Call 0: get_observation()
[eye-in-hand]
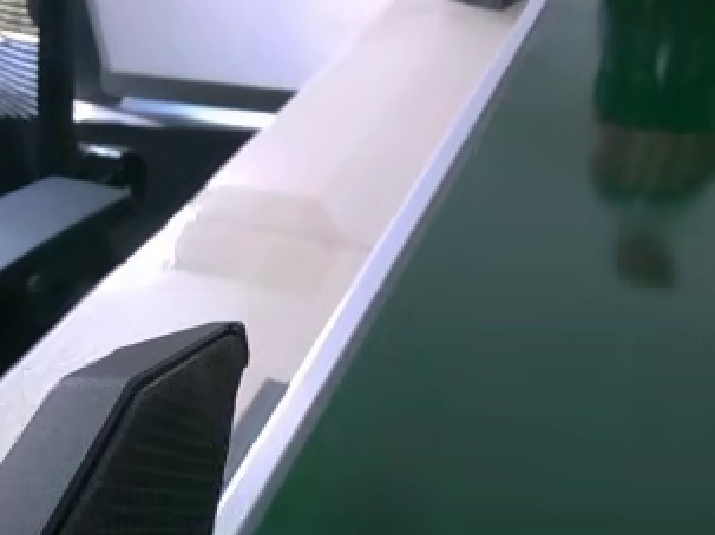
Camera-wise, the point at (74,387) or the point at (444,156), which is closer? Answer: the point at (74,387)
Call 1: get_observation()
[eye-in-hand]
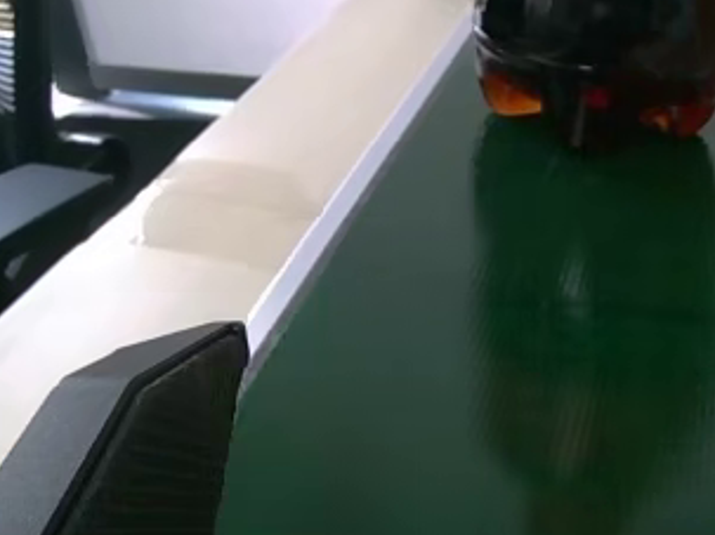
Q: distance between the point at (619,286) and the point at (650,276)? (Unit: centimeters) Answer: 0.7 centimetres
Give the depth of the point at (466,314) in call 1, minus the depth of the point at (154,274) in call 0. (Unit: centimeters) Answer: -18.1 centimetres
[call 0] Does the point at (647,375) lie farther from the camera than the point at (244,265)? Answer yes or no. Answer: no
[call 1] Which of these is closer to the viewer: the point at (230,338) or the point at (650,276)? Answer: the point at (230,338)
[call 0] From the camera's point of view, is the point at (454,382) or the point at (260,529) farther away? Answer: the point at (454,382)
